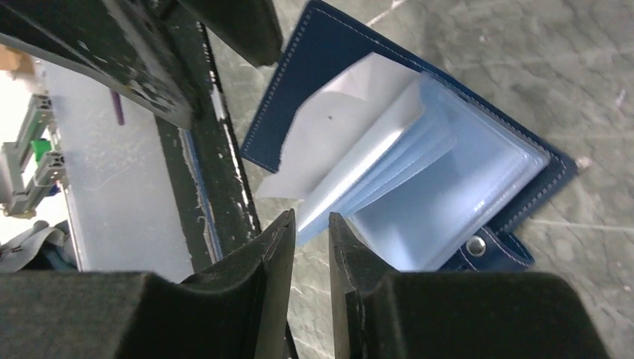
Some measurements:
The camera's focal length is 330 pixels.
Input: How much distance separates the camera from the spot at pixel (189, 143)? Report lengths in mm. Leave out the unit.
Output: 332
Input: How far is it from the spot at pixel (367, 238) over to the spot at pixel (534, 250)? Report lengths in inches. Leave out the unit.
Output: 3.4
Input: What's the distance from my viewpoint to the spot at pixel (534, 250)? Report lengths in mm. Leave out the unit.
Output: 157
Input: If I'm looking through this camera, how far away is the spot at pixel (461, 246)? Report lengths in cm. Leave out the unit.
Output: 16.1
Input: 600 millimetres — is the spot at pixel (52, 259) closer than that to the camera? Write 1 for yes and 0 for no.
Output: 0
